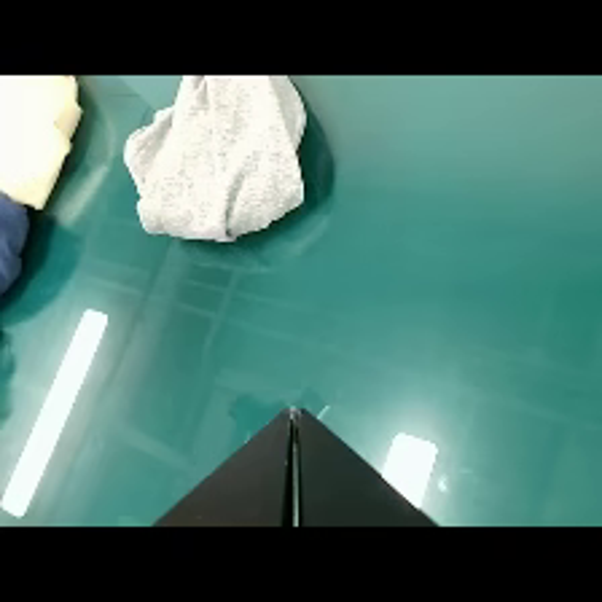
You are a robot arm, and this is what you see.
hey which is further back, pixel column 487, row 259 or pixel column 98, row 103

Pixel column 98, row 103

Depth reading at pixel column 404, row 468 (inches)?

16.4 in

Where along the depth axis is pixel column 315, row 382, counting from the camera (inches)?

18.5 in

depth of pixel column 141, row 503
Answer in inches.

20.4 in

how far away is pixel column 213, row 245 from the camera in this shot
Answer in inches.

22.3 in

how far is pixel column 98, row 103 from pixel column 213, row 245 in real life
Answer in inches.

12.1 in

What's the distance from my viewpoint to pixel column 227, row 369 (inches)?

20.3 in

